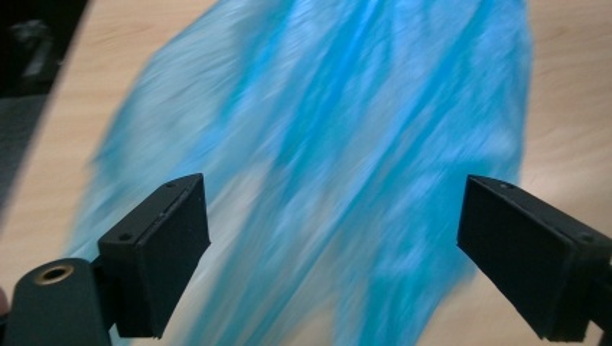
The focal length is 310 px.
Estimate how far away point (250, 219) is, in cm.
16.4
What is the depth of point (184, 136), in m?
0.193
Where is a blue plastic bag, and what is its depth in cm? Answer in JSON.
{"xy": [339, 152], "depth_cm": 18.5}
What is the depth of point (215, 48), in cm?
23.5
